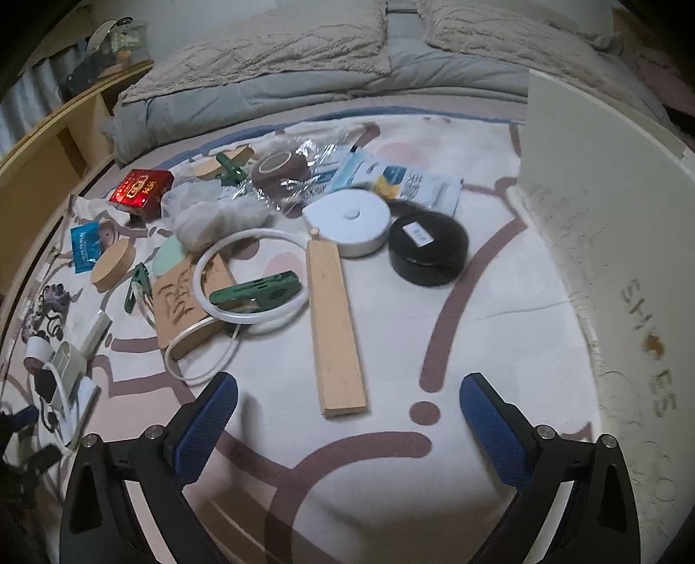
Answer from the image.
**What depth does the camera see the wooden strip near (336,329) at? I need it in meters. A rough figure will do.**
0.12 m

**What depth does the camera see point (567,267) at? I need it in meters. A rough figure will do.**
0.13 m

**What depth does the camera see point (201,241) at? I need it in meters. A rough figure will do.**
0.15 m

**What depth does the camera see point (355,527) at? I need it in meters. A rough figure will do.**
0.08 m

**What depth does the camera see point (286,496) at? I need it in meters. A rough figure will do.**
0.09 m

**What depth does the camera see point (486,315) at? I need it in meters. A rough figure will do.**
0.13 m

